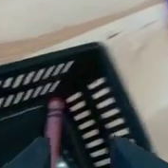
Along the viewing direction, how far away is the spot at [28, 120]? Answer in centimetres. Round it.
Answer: 20 cm
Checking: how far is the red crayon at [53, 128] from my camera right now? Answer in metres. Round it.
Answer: 0.21 m
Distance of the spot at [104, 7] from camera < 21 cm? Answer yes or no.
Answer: No
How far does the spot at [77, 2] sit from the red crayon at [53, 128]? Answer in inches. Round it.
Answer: 5 in
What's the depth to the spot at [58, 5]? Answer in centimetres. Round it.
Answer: 26 cm
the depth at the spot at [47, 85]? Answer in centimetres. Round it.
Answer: 20 cm
